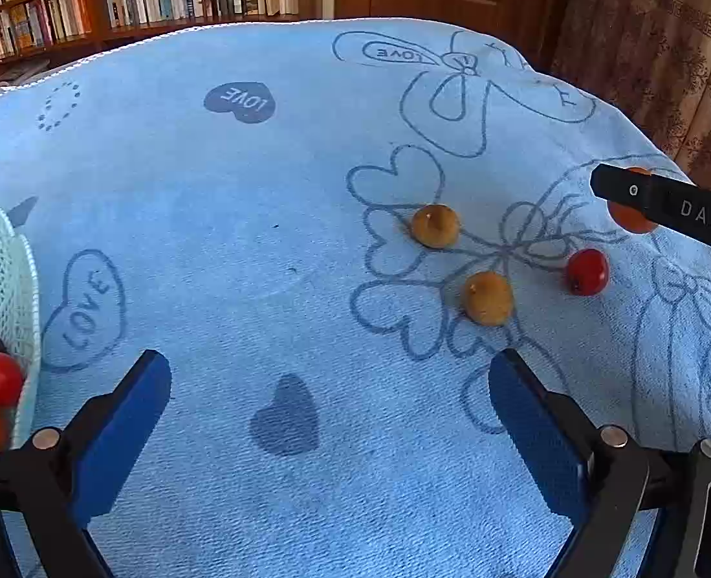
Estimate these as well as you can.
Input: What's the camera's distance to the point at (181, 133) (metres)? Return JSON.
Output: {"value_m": 0.284}
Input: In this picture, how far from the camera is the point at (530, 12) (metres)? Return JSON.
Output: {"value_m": 1.057}
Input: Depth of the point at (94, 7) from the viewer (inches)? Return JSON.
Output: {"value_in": 37.2}
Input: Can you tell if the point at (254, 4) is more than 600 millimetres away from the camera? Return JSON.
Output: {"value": true}
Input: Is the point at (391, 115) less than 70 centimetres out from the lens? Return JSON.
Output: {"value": true}
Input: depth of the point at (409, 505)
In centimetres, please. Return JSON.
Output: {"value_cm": 14.9}
